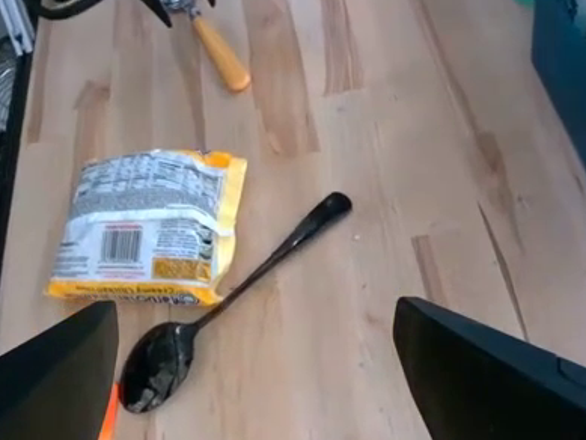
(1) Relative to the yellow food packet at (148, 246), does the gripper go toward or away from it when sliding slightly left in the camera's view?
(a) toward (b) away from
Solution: a
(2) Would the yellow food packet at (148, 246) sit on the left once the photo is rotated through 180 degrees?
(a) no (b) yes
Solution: a
